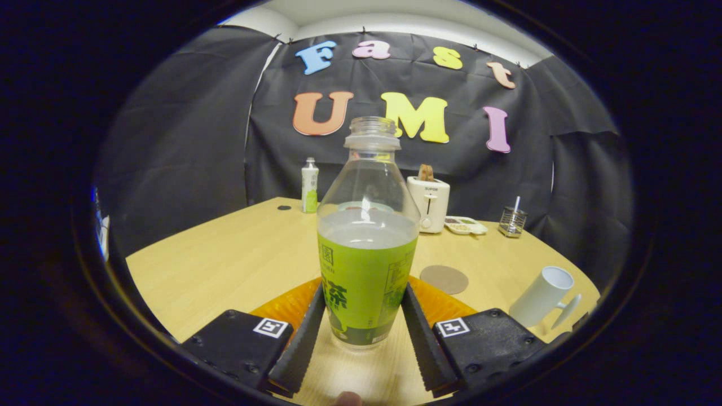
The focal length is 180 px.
[request] What's the range from the camera to the point at x=507, y=138? Reply in plain English.
[reply] The image puts the point at x=507, y=138 at a depth of 25.8 inches.
[request] Locate a desk and estimate the distance from the camera (inches).
[reply] x=225, y=265, 9.3 inches
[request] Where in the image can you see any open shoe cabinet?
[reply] The camera can't see the open shoe cabinet from here.
[request] Point to the uncapped juice bottle.
[reply] x=365, y=265
